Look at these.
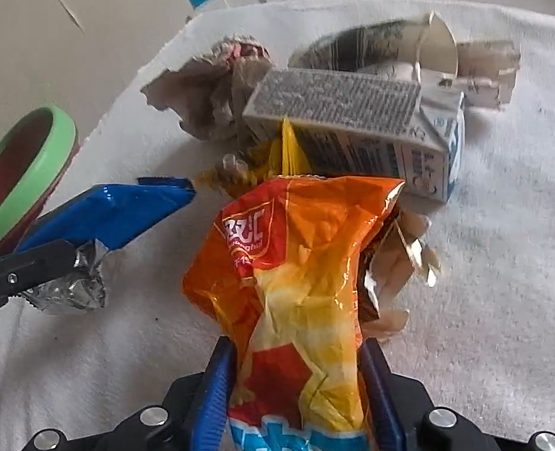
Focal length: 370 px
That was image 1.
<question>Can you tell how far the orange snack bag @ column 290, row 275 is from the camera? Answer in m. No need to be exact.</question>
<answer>0.11</answer>
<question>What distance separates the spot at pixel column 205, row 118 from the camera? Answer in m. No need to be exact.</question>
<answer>0.24</answer>
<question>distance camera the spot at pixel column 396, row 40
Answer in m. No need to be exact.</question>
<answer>0.18</answer>
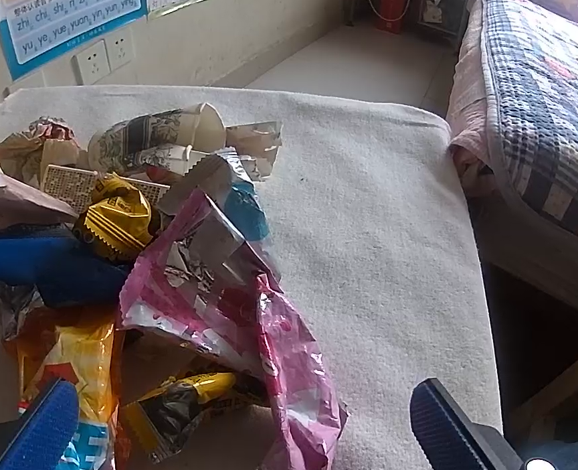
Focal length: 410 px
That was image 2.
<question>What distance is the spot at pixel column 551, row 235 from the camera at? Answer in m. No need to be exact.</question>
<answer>0.36</answer>
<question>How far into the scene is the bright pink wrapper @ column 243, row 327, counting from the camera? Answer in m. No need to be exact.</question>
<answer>0.19</answer>
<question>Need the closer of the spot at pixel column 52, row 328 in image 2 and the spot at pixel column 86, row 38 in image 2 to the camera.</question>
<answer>spot at pixel column 52, row 328 in image 2</answer>
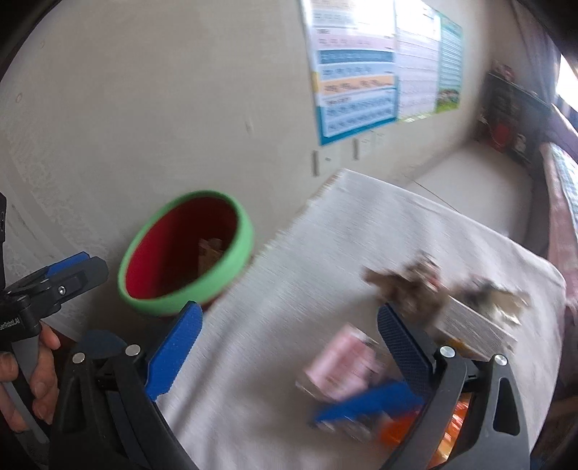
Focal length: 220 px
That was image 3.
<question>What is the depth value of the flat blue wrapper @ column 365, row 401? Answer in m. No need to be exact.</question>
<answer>0.14</answer>
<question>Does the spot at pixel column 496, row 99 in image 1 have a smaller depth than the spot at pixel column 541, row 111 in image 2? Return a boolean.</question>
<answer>true</answer>
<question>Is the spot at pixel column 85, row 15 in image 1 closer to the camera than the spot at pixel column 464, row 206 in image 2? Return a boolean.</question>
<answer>false</answer>
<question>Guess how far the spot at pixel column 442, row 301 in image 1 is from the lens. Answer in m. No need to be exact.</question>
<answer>0.16</answer>
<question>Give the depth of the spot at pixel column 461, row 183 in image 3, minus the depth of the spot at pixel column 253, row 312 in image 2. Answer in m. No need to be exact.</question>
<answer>0.81</answer>
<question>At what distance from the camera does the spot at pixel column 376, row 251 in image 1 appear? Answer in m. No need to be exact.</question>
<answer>0.16</answer>
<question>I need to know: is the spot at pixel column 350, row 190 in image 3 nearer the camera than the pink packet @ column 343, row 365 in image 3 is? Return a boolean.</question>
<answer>false</answer>
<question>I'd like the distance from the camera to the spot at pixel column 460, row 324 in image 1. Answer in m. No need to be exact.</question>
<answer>0.15</answer>
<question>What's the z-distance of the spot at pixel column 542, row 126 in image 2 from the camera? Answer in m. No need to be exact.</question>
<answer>0.35</answer>
